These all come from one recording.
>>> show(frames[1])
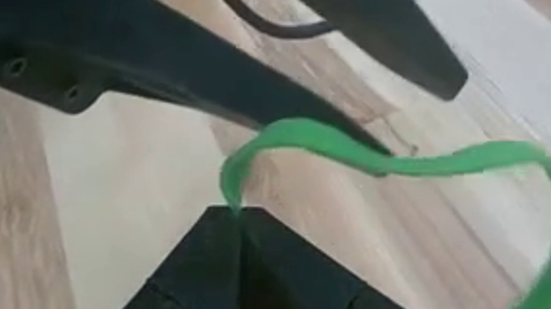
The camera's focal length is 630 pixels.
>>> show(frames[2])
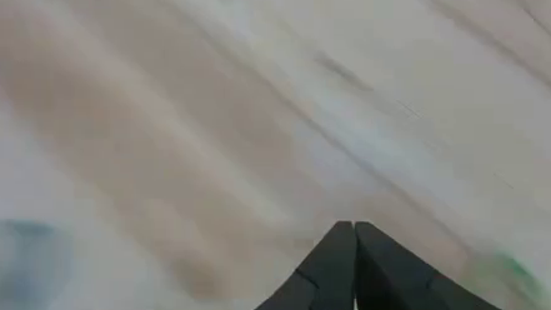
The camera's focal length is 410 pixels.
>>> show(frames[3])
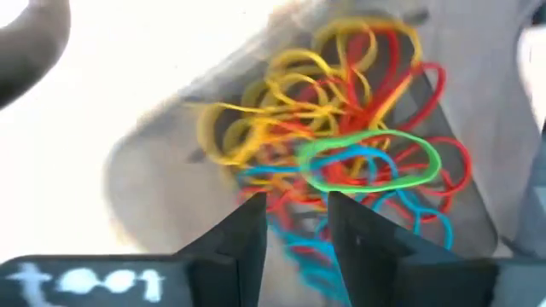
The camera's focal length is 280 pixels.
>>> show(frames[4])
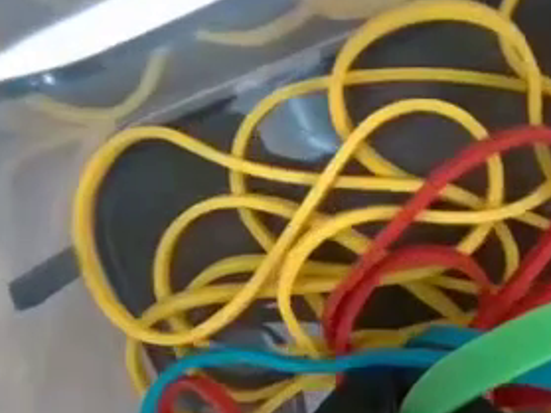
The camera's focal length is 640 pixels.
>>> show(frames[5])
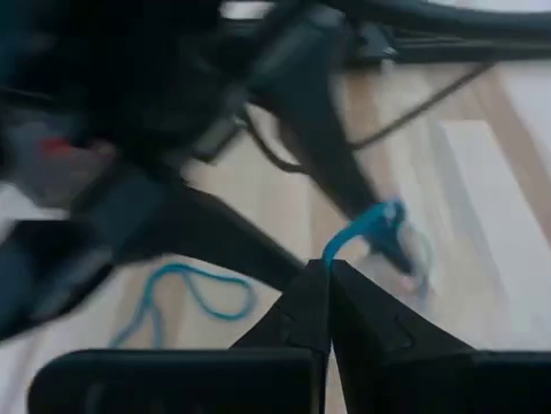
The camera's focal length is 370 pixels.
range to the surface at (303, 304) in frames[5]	75 millimeters.
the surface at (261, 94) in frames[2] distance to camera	168 millimeters.
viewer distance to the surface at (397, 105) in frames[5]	377 millimeters.
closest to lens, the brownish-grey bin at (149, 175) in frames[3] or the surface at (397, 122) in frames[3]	The surface at (397, 122) in frames[3].
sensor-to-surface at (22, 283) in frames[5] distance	104 millimeters.
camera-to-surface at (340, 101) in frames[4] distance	108 millimeters.
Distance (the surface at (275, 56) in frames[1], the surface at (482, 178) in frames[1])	126 millimeters.
